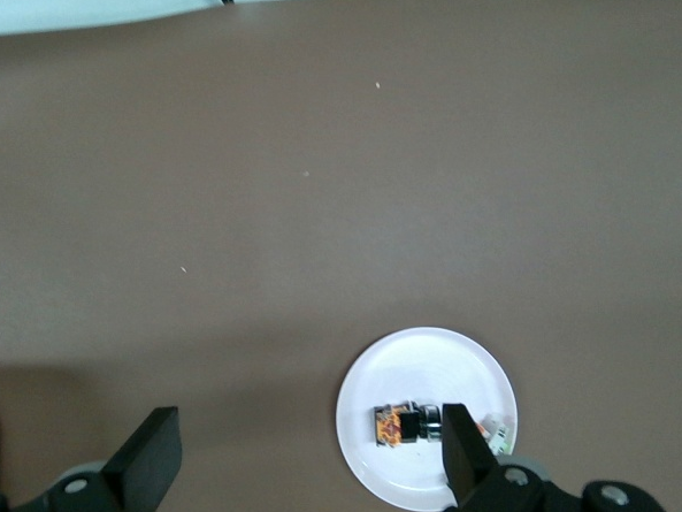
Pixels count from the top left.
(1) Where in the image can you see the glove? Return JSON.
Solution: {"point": null}
